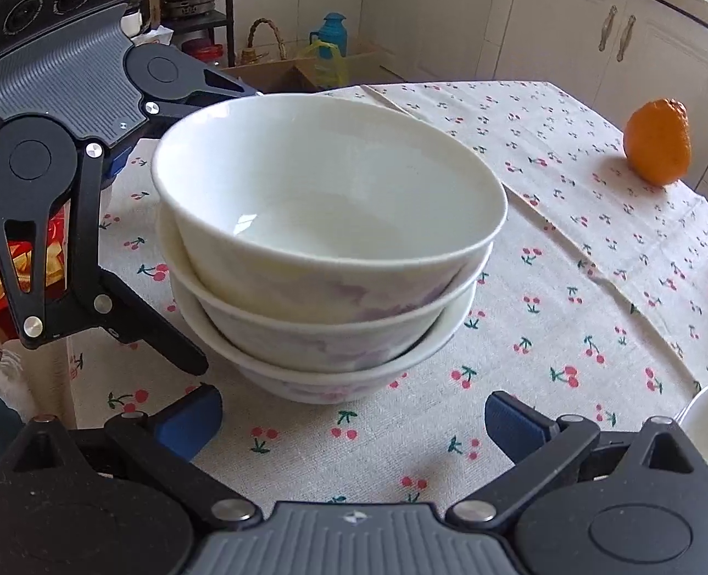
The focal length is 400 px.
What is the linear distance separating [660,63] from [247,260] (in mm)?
1128

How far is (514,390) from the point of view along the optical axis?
0.175 meters

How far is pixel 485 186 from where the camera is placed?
5.10 inches

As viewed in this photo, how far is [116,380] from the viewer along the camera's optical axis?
0.158 meters

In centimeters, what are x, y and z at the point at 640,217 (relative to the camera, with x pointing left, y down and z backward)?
(-25.1, -6.3, -29.2)

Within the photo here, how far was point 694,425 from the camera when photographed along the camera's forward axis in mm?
163

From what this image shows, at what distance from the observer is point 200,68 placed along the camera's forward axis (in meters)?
0.185

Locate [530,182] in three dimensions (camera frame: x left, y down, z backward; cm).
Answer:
(-14.1, -8.4, -29.8)

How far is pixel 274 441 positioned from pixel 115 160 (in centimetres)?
13.7

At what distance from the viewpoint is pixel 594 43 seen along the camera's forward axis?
0.825 m

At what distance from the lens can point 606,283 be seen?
0.229 meters

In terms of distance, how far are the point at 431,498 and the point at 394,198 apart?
4.63 inches

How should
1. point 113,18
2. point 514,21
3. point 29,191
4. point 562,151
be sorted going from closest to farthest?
point 29,191 → point 113,18 → point 562,151 → point 514,21

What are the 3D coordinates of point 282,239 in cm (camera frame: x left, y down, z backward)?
(2.7, -1.8, -15.2)

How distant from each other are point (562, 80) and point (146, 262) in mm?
1210

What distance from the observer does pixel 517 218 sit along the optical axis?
26.3 cm

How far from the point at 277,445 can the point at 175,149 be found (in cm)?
11.4

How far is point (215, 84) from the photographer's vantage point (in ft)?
0.648

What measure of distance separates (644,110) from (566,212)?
0.191 meters

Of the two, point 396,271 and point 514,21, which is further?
point 514,21

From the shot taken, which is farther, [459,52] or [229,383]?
[459,52]

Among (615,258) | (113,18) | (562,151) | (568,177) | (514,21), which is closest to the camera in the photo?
(113,18)

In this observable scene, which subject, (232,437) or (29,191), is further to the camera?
(232,437)
